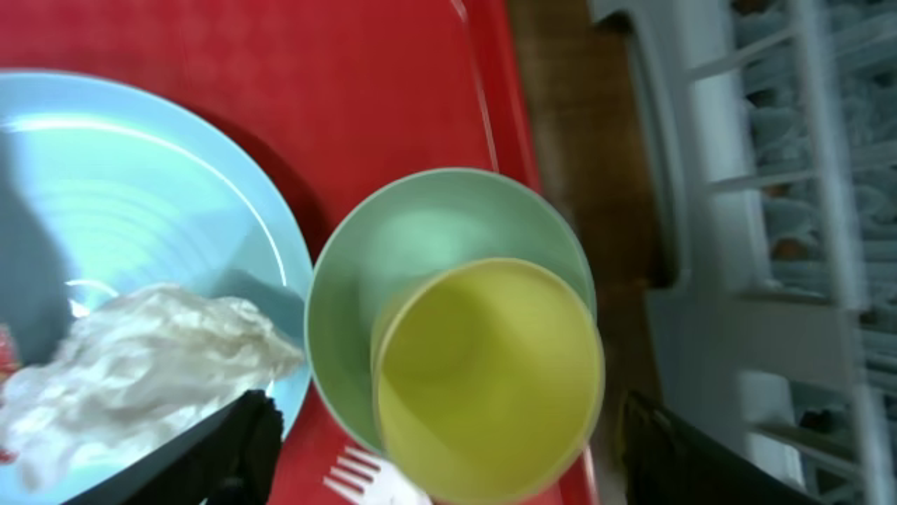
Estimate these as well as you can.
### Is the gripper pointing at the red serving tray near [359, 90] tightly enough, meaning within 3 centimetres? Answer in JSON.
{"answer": false}

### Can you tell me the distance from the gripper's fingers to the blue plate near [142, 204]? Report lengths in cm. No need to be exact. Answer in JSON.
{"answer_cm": 17}

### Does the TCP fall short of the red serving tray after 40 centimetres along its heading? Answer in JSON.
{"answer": false}

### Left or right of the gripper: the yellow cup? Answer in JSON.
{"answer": "right"}

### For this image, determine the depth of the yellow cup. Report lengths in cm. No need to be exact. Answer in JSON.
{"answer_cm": 20}

